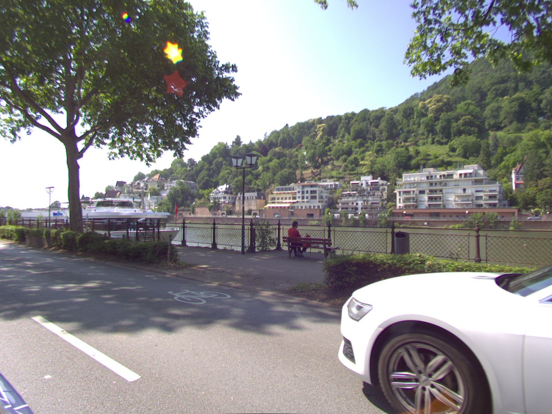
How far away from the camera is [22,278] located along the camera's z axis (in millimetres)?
8330

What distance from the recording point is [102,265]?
11.1 meters

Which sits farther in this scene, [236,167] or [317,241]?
[236,167]

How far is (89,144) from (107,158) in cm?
524

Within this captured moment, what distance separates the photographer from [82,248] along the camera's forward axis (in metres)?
13.8

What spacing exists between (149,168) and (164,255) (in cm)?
2000

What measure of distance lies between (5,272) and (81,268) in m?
1.88

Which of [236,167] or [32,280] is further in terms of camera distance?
[236,167]

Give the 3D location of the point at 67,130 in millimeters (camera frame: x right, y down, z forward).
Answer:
(-11648, -4130, 18811)

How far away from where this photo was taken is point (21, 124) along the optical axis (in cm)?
2354

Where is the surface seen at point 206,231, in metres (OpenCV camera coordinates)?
(-3.14, 1.06, 15.38)

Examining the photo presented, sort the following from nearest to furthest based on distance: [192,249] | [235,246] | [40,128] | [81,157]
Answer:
[235,246] → [192,249] → [40,128] → [81,157]

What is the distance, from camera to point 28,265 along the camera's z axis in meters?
10.8

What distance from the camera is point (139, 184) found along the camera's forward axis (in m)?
44.6

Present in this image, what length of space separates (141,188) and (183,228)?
106 feet

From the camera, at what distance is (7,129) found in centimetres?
2448

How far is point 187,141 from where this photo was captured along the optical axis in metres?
21.2

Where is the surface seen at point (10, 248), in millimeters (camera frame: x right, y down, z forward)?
(-14102, 2127, 17853)

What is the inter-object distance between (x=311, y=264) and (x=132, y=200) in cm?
3956

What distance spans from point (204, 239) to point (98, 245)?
4412mm

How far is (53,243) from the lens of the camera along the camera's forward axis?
16.5 meters

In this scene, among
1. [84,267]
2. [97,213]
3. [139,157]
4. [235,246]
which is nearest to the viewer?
[84,267]
